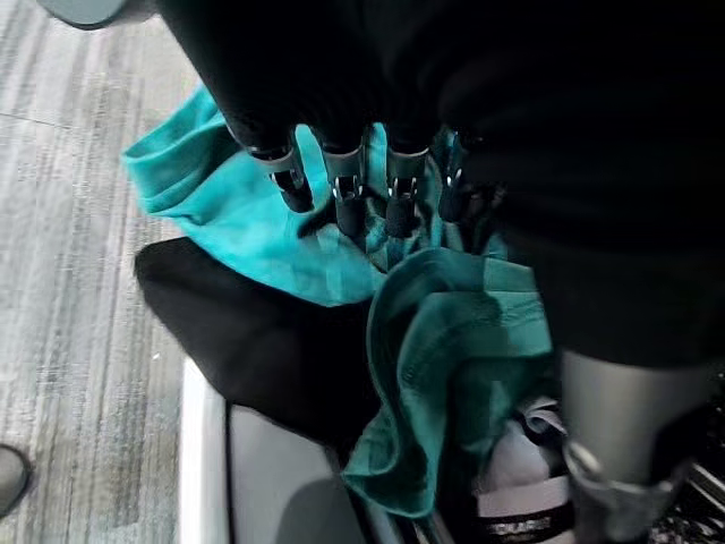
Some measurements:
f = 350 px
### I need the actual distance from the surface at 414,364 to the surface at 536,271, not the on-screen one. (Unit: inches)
3.6 inches

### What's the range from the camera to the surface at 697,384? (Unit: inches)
2.3 inches

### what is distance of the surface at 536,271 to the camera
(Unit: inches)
2.4 inches

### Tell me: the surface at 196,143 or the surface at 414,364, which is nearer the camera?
the surface at 414,364

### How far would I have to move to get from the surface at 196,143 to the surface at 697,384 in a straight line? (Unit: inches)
8.0 inches

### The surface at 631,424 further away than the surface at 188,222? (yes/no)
no

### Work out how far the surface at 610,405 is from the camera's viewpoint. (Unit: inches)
2.7 inches

